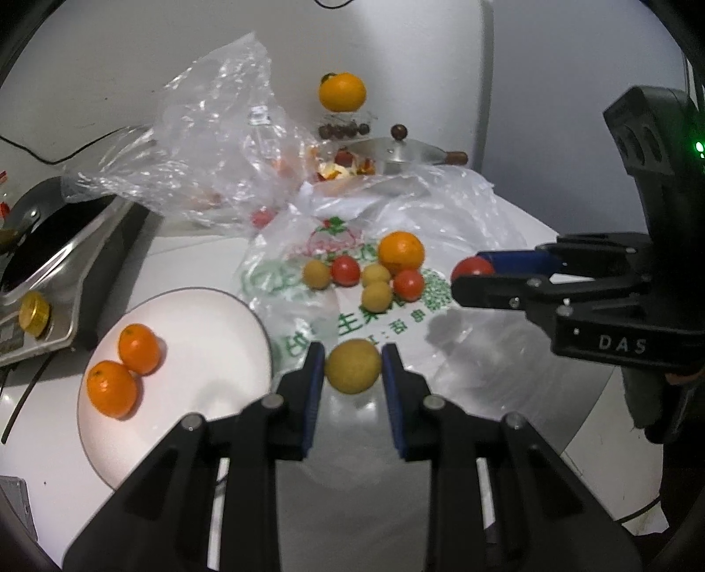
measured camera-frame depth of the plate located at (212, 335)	19.7 centimeters
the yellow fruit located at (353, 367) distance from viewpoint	11.0 centimeters
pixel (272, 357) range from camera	15.6 centimeters
